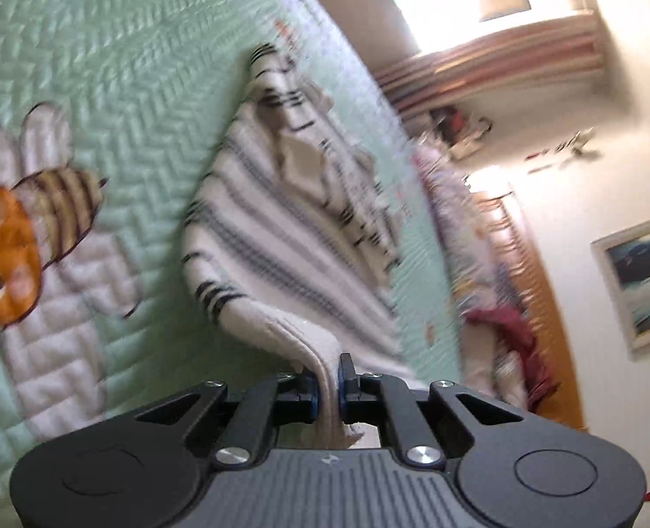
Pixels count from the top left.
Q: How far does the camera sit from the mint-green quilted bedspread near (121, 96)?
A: 7.5 inches.
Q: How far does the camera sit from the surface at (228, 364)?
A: 8.4 inches.
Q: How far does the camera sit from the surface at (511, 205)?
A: 75.0 inches.
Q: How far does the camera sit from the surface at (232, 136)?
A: 10.9 inches.
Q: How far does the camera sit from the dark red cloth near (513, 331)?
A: 41.8 inches.
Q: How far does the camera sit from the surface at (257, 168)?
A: 11.8 inches.
